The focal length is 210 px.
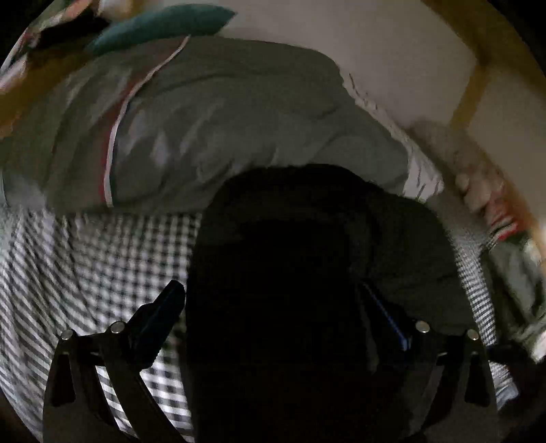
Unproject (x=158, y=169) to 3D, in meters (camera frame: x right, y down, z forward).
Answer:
(-0.125, -0.063, 0.204)

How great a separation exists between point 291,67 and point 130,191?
54.0cm

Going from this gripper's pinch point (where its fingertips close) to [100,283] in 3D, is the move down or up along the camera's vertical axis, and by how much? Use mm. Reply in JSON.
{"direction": "down", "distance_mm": 32}

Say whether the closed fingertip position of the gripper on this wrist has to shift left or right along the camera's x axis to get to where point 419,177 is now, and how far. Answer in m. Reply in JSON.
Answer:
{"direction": "right", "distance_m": 0.311}

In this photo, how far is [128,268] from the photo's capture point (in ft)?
0.653

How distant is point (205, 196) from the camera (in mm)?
222

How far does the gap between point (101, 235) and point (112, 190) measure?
0.223 feet

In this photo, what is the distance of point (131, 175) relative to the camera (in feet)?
0.639

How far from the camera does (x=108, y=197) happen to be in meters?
0.187

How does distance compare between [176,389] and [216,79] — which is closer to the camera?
[176,389]

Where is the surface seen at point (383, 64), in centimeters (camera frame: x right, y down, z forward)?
(59.7, -85.5, 72.6)

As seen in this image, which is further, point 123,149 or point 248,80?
point 248,80

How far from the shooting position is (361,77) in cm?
79.9

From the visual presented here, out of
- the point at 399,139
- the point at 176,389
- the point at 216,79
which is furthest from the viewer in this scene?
the point at 399,139

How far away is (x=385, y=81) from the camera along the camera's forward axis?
0.803 metres

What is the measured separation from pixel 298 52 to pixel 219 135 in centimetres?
62.3

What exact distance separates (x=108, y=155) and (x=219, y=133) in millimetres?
142

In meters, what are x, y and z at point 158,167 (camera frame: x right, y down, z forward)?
(-0.125, -0.065, 0.204)

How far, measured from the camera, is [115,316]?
0.160 meters

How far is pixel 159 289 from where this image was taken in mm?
197

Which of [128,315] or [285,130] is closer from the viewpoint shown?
[128,315]

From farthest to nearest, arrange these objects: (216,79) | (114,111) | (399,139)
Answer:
(399,139), (216,79), (114,111)

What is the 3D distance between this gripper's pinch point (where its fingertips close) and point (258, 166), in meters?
0.151

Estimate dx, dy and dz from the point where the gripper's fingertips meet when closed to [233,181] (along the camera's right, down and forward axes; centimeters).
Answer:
(-4.0, -8.3, 8.9)

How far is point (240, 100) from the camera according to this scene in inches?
10.09

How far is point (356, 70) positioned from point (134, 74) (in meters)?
1.012

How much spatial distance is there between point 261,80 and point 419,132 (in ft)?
3.743
